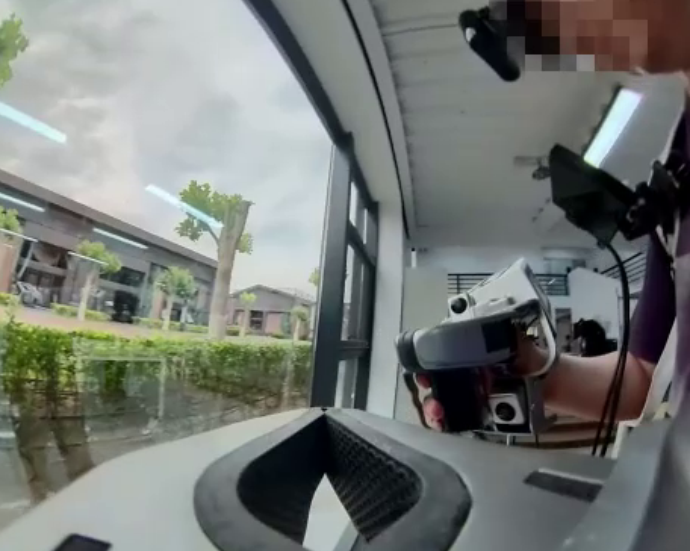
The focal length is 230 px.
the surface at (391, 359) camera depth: 1.811 m.
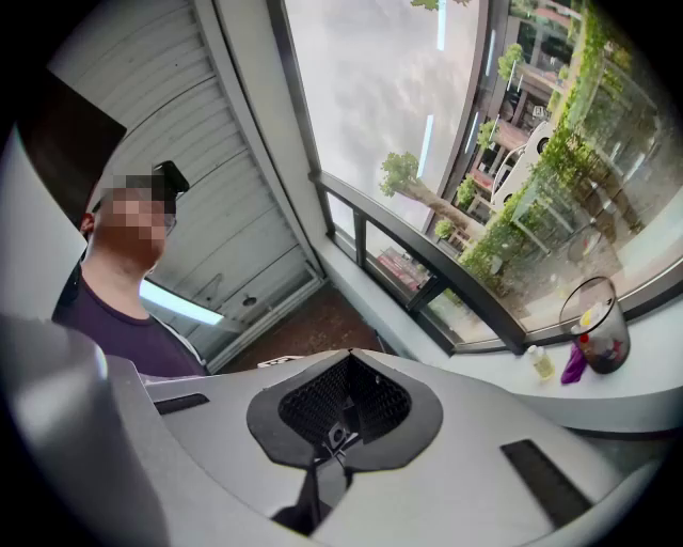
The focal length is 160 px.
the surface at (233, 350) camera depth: 2.249 m.
